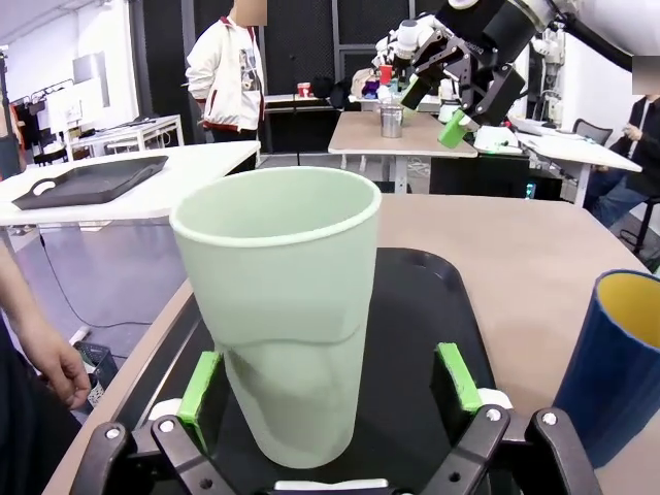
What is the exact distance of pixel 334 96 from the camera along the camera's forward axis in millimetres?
3332

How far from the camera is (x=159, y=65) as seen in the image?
418.0 cm

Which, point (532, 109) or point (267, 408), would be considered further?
point (532, 109)

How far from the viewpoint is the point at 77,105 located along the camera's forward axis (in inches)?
115.12

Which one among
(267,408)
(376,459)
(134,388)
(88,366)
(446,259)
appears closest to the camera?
(267,408)

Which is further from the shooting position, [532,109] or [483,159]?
[532,109]

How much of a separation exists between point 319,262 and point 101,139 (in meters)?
3.912

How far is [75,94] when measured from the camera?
2.855 metres

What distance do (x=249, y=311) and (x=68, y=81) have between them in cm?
591.2

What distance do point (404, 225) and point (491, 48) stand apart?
0.270 metres

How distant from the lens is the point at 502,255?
0.427 m

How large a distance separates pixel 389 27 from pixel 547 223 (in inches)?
164.70

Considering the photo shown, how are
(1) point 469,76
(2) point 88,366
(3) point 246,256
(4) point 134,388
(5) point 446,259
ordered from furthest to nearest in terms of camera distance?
(2) point 88,366, (5) point 446,259, (1) point 469,76, (4) point 134,388, (3) point 246,256

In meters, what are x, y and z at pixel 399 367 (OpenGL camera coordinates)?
(0.054, -0.086, -0.274)

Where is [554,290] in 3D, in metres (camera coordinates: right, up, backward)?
(0.246, -0.039, -0.355)

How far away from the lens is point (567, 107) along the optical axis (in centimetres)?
347.9

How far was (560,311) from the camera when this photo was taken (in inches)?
12.69

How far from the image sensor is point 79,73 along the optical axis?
13.093 ft

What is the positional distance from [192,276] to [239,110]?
176.5 cm

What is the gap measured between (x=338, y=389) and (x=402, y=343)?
14.2cm

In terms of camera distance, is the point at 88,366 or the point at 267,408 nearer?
the point at 267,408

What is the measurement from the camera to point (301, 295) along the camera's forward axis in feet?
0.414

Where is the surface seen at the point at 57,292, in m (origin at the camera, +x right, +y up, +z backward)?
(-1.750, -0.242, -1.953)
